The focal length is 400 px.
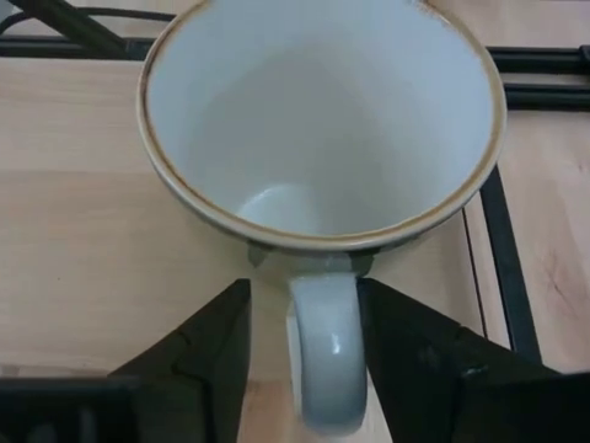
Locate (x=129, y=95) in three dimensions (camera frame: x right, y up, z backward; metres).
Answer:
(-0.108, 0.082, -0.252)

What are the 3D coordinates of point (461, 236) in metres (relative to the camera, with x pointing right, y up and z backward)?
(0.089, -0.008, -0.221)

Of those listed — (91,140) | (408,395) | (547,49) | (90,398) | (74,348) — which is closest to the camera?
(90,398)

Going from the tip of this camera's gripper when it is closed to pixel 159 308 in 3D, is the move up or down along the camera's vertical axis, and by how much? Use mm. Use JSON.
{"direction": "down", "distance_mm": 24}

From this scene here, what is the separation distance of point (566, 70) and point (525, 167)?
0.143 metres

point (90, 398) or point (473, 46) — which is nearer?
point (90, 398)

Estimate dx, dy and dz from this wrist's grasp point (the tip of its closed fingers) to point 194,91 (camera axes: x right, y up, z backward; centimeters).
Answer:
(-3.9, 6.6, -3.3)

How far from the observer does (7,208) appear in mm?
212

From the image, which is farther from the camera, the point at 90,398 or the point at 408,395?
the point at 408,395

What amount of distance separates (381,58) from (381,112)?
20 millimetres

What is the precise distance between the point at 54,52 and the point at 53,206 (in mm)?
302

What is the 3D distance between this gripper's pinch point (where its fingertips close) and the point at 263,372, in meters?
0.093

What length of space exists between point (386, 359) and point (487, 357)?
2.5 cm

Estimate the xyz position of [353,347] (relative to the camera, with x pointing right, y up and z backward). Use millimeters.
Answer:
(14, -30, -95)

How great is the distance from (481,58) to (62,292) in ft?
0.681

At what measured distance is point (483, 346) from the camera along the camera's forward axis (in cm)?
6.9

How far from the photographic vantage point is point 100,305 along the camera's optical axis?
19.2cm

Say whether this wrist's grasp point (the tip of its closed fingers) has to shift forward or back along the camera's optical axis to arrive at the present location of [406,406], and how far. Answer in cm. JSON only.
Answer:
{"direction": "back", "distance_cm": 3.1}

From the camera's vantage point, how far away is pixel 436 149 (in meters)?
0.145

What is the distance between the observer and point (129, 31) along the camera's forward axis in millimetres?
458

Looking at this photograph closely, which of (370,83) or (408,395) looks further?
(370,83)

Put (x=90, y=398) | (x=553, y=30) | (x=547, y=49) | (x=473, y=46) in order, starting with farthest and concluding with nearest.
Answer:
(x=553, y=30) → (x=547, y=49) → (x=473, y=46) → (x=90, y=398)

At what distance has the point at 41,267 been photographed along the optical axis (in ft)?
0.651

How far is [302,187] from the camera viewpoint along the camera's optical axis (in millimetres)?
180

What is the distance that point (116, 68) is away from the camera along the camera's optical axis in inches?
10.34

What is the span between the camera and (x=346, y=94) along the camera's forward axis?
6.32 inches

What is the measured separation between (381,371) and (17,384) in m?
0.073
